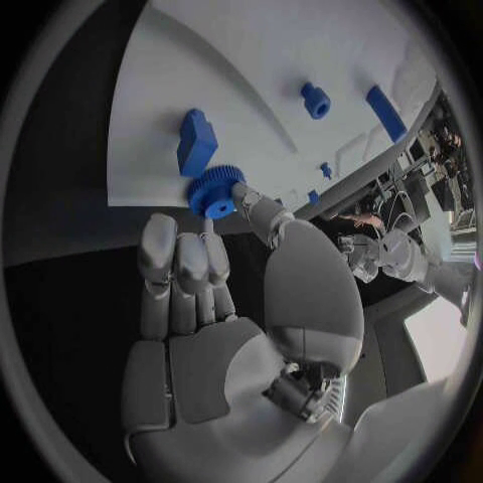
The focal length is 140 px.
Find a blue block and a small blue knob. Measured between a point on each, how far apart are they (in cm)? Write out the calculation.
Blue block: at (198, 143), depth ≈ 5.3 cm
Small blue knob: at (317, 103), depth ≈ 4.8 cm
Gap in the image plane ≈ 6.1 cm
Depth gap = 5.3 - 4.8 = 0.5 cm
Distance = √(gap in the image plane² + depth gap²) = √(6.1² + 0.5²) = 6.1 cm
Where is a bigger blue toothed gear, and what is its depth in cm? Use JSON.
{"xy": [210, 195], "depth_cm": 11.5}
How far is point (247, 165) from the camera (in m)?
0.124
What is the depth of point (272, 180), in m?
0.167
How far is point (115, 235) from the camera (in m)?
0.130
